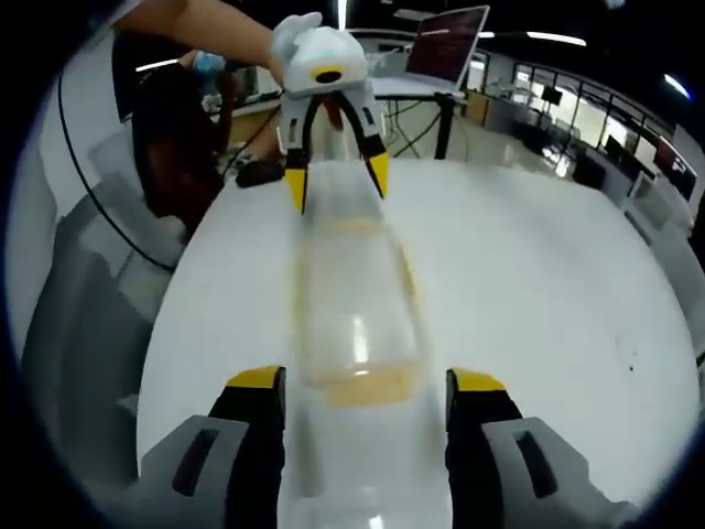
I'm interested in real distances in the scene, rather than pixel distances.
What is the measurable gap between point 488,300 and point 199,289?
12.40 inches

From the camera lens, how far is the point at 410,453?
125 mm

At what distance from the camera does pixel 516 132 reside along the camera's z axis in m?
3.366

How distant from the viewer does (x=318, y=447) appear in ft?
0.422

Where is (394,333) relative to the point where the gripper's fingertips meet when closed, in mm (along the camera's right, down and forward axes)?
(16, 0, 64)

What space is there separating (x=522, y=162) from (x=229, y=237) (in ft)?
12.154

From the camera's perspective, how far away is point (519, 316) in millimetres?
196

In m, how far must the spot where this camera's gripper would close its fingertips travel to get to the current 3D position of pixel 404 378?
0.052

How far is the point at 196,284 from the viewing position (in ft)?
0.738

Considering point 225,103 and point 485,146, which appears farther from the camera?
point 485,146

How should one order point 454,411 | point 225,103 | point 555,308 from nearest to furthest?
1. point 454,411
2. point 555,308
3. point 225,103

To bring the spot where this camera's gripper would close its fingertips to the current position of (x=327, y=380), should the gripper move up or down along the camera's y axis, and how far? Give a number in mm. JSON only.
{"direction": "down", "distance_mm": 31}

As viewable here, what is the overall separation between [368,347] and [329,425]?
71 millimetres

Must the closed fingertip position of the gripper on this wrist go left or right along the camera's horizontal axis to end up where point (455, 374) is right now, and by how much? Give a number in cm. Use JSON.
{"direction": "right", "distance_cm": 3.1}

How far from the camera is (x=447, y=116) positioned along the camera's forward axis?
20.86 inches

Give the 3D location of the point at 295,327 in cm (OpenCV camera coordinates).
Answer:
(-5.9, 5.2, 19.5)

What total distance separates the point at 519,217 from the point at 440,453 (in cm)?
34.7

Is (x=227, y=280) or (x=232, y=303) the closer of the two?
(x=232, y=303)

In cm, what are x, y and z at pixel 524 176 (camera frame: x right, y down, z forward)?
(38.9, -22.0, 43.1)

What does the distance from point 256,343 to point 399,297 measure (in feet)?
0.453

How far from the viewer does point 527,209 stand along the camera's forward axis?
12.95 inches

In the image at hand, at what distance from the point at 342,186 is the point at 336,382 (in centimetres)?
28.8

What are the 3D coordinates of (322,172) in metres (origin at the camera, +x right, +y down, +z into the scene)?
(-0.073, -0.173, 0.392)

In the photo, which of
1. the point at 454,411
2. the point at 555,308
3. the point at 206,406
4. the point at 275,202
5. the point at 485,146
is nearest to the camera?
the point at 454,411

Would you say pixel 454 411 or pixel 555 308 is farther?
pixel 555 308

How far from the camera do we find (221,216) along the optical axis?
1.026ft

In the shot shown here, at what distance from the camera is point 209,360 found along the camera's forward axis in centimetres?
16.8
